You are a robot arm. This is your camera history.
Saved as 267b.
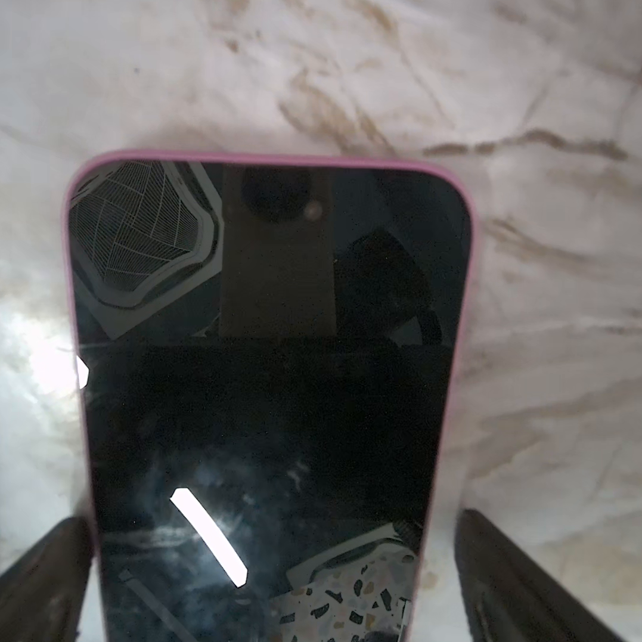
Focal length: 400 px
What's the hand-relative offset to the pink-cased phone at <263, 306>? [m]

left by 0.002 metres; up by 0.054 metres; forward by 0.005 metres

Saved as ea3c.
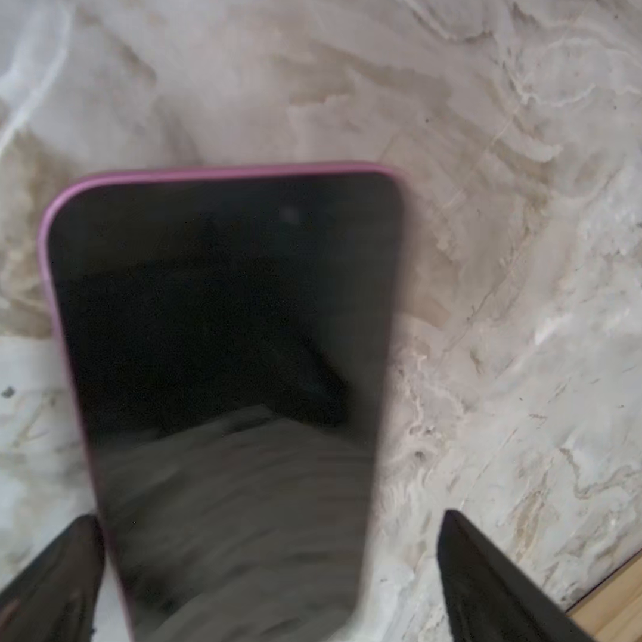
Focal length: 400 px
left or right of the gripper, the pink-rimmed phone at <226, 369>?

left

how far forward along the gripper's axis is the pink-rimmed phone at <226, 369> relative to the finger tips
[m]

roughly 0.021 metres

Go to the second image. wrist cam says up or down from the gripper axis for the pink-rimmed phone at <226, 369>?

up

